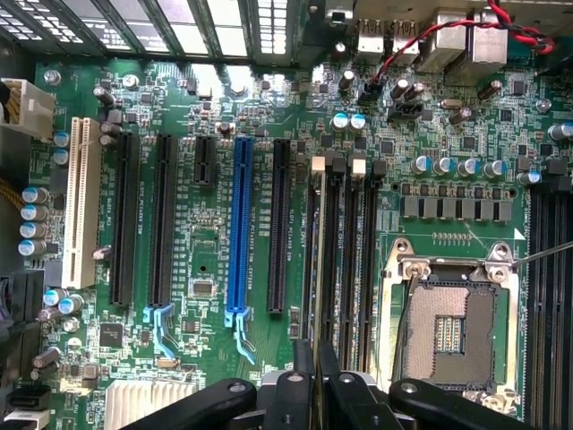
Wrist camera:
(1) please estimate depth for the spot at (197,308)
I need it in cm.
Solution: 19.0
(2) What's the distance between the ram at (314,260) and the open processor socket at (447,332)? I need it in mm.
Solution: 83
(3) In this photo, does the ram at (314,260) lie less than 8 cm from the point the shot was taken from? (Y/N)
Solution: N
